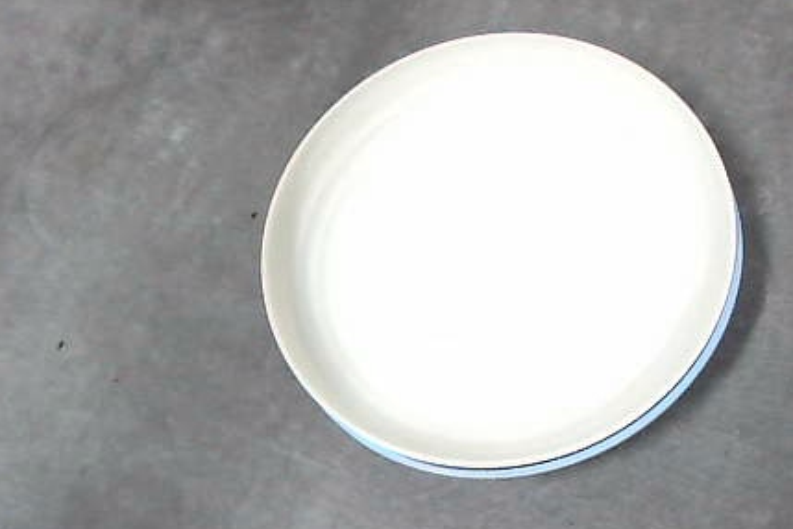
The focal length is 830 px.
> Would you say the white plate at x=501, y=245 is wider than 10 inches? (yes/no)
No
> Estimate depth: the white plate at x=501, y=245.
39.1 centimetres
